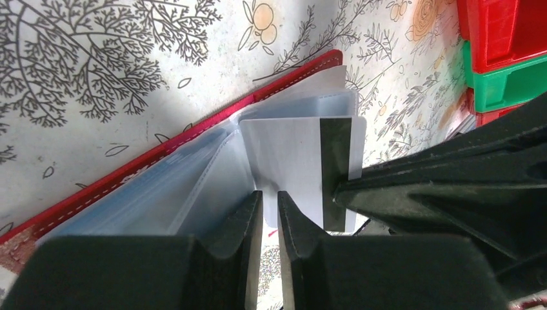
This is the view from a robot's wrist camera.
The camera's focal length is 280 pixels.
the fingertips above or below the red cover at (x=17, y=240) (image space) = above
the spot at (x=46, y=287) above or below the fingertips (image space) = below
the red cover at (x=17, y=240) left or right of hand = left
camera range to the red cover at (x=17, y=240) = 3 in
